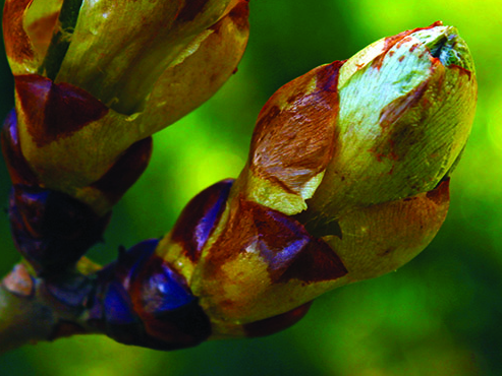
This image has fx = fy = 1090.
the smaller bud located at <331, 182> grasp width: 12 millimeters
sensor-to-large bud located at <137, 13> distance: 61 millimeters
